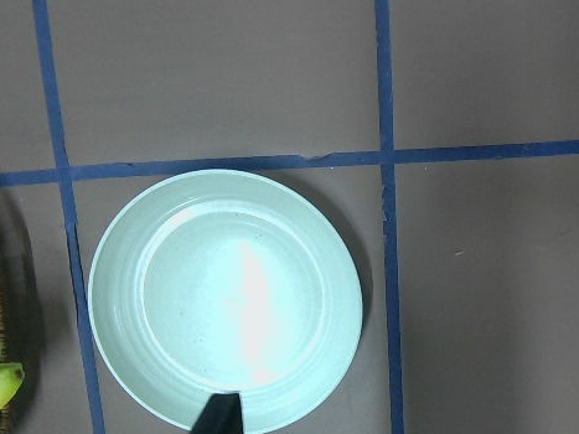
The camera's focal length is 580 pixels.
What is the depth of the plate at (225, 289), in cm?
41.9
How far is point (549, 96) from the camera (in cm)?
41.2
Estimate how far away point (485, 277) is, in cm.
43.7
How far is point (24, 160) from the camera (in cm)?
42.6
